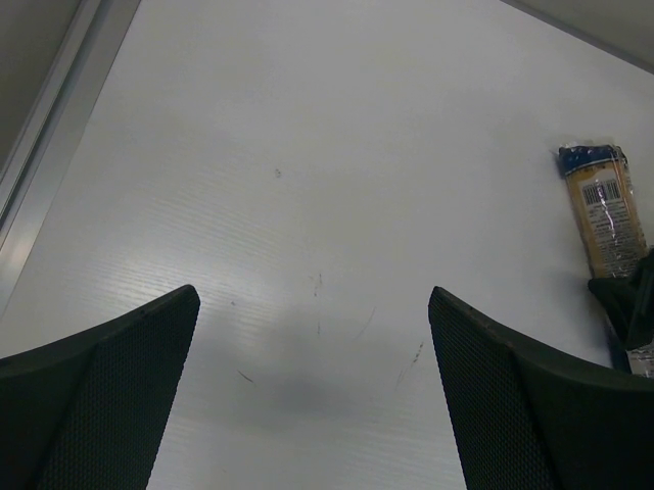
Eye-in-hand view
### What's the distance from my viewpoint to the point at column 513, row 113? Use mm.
422 mm.

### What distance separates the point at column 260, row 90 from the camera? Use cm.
35.5 cm.

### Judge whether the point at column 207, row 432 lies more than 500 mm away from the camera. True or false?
False.

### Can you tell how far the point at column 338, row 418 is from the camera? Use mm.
323 mm.

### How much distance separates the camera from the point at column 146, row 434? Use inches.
4.3 in.

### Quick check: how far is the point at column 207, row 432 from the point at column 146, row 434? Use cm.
21.2 cm.

